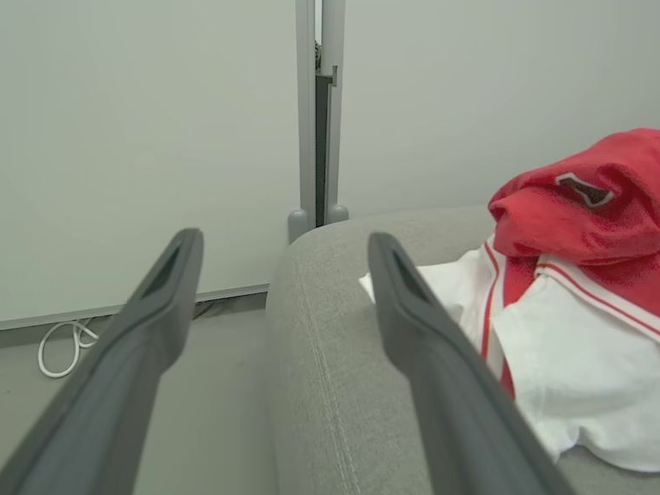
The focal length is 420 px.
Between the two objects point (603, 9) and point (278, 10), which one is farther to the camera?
point (603, 9)

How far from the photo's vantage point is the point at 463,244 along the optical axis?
1.480 ft

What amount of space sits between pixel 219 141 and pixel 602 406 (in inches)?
24.22

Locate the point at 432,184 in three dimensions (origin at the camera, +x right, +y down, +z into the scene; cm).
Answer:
(20.2, -12.5, 84.9)

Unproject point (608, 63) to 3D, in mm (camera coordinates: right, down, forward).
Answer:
(526, -349, 805)

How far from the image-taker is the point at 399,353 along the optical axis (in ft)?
0.291

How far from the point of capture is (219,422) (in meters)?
0.676

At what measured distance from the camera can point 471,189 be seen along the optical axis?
878mm

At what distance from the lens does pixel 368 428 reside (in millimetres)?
284

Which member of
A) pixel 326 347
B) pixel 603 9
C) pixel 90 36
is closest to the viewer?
pixel 326 347

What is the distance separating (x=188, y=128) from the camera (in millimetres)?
659

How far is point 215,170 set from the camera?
71.0cm

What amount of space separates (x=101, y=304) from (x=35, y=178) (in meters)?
0.271

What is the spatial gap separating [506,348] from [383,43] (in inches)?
22.90

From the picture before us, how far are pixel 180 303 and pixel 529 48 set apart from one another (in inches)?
33.29

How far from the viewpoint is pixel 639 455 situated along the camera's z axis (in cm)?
24.2

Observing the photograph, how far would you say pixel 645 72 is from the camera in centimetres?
83.8

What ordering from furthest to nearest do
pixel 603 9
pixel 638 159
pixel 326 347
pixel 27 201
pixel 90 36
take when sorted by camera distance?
pixel 603 9 > pixel 27 201 > pixel 90 36 > pixel 326 347 > pixel 638 159

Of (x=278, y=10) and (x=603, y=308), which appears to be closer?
(x=603, y=308)

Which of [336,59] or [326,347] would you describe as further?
[336,59]

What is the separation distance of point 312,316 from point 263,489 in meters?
0.346

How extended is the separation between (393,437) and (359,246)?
22.8 centimetres

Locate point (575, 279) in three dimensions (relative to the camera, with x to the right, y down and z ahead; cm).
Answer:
(14.9, 1.9, 26.9)
